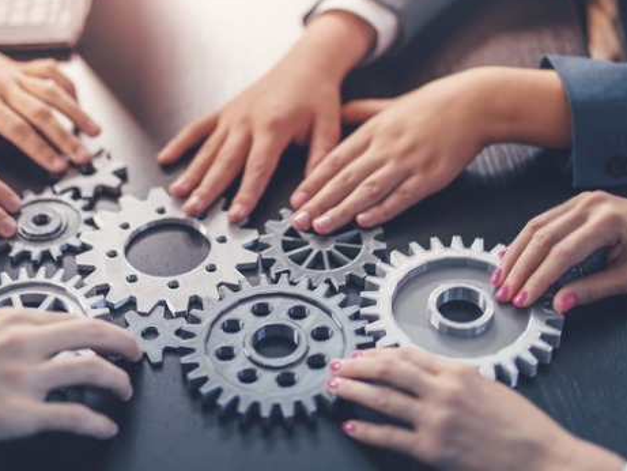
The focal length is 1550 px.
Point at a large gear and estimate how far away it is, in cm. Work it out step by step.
Position in the image: (460, 336)
Edge pixels: (369, 277), (552, 350)
Size in the image = √((552 - 369)² + (350 - 277)²) = 197 px
Actual size ≈ 12.6 cm
Depth = focal length × actual size / size in the image = 1550 × 12.6 / 197 = 99.1 cm
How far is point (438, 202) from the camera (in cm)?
108.6
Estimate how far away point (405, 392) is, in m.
0.926
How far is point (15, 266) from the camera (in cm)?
105.8
